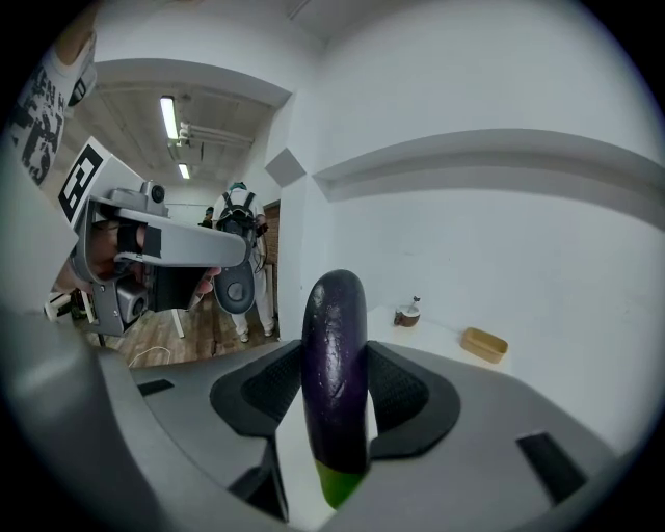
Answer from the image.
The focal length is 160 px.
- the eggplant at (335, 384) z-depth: 8.3cm
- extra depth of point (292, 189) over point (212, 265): 102.8cm
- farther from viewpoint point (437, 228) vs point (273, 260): point (273, 260)
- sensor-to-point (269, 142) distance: 107.7cm
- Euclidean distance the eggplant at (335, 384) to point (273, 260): 220.2cm
